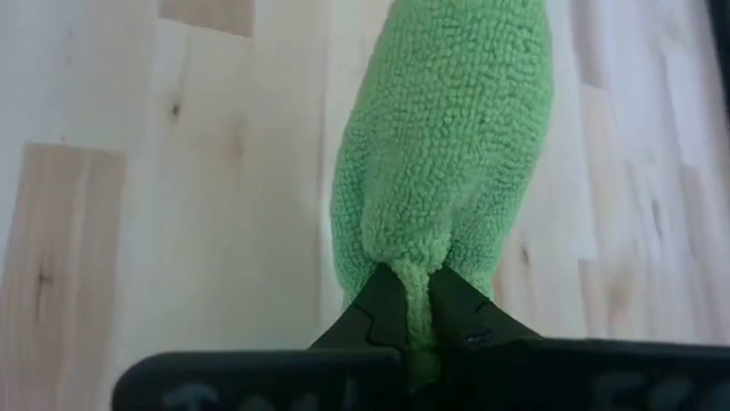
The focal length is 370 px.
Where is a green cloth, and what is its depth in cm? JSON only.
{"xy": [449, 115], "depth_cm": 9.2}
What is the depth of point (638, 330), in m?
0.287
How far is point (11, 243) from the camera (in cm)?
14.9
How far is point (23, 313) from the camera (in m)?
0.147
